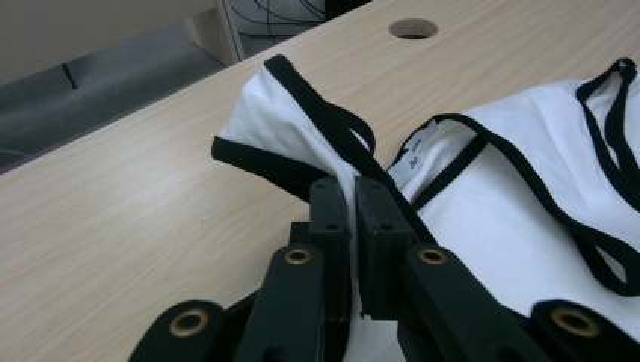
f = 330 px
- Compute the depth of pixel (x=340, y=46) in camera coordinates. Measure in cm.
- ~32.6 cm
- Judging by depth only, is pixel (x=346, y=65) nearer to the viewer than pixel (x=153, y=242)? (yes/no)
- no
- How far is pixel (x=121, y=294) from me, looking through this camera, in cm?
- ~16.9 cm
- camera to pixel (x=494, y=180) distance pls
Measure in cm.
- ~19.6 cm
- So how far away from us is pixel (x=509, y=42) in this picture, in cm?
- ~30.1 cm
